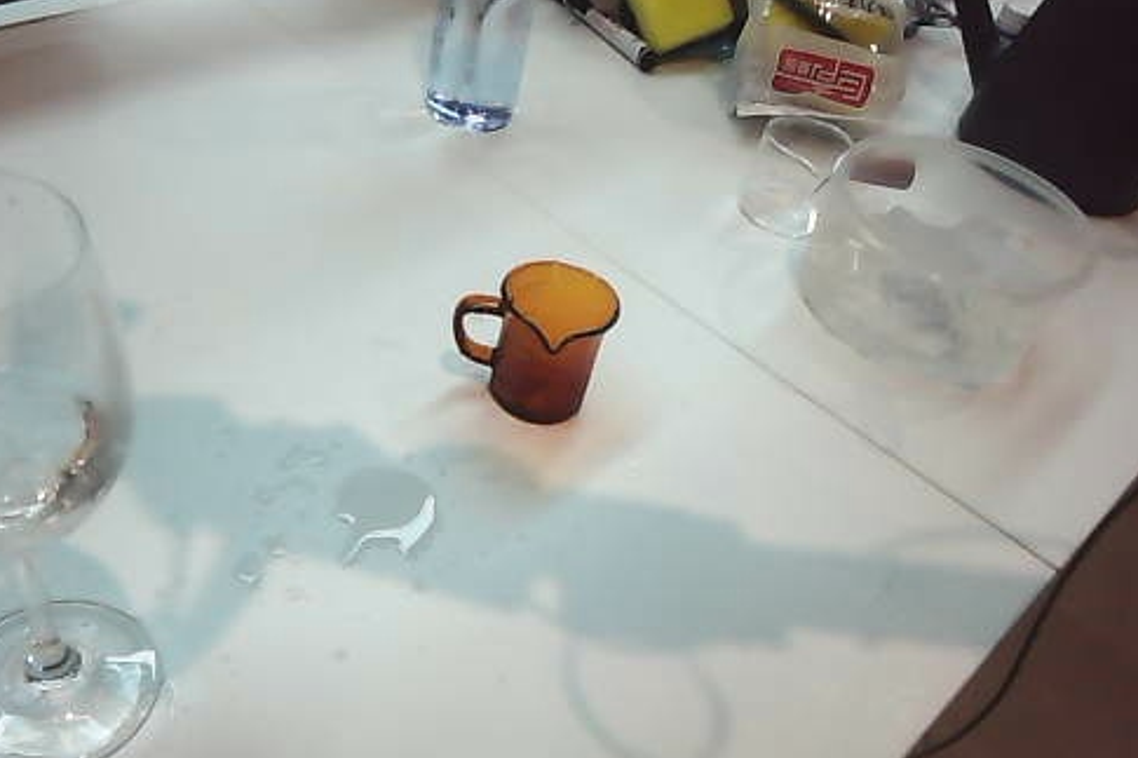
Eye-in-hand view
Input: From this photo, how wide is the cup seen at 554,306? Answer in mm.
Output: 76
